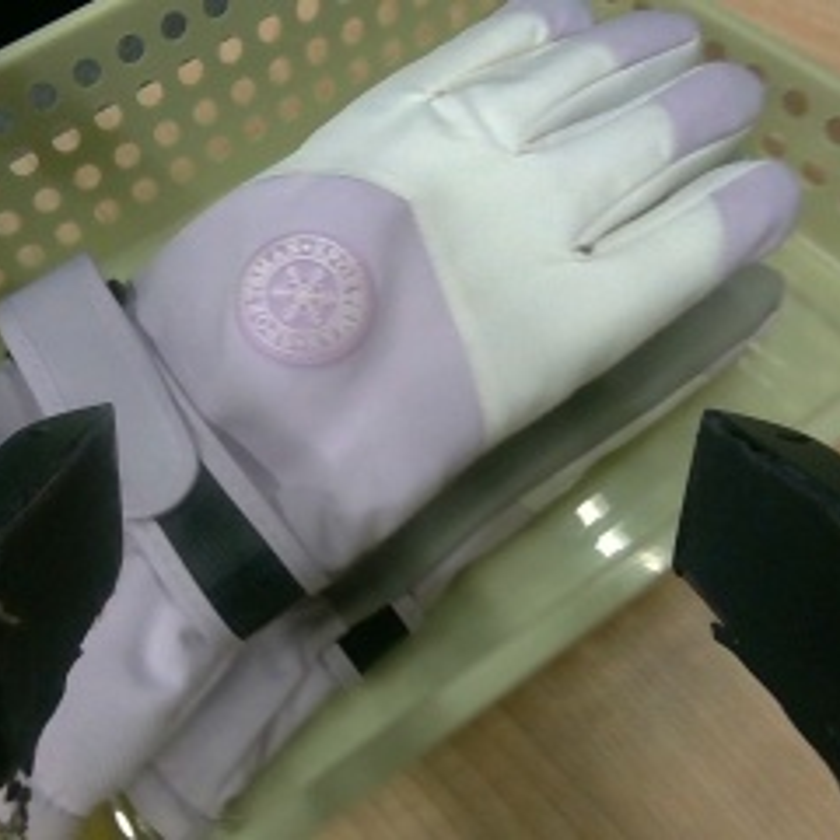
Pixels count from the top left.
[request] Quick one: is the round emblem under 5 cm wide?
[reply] Yep
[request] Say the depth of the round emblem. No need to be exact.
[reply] 17 cm
